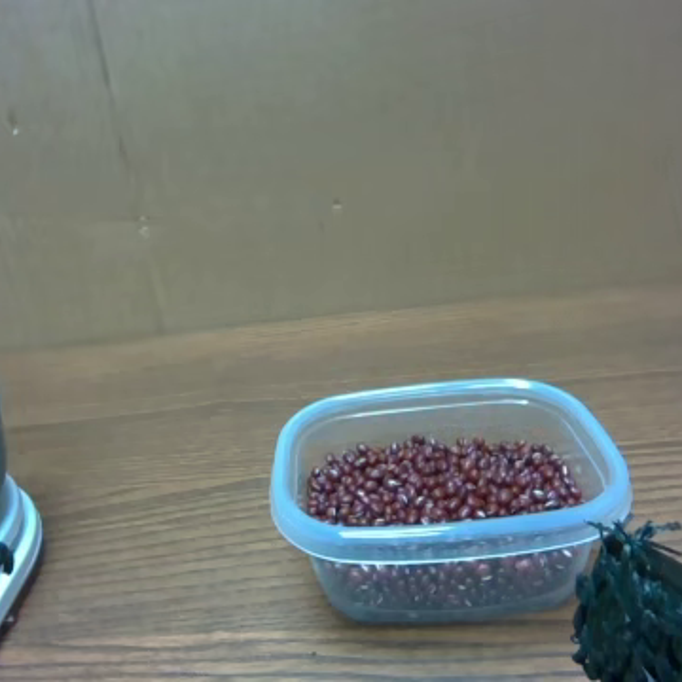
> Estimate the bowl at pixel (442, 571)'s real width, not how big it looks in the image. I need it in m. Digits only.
0.149
